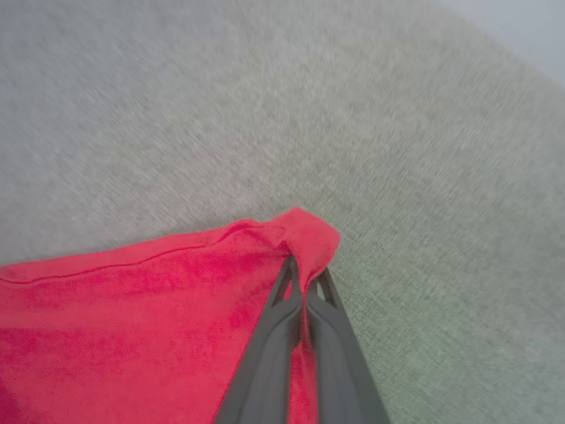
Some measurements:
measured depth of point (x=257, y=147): 15.4cm
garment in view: true
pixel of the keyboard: not in frame
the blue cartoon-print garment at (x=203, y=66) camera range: not in view
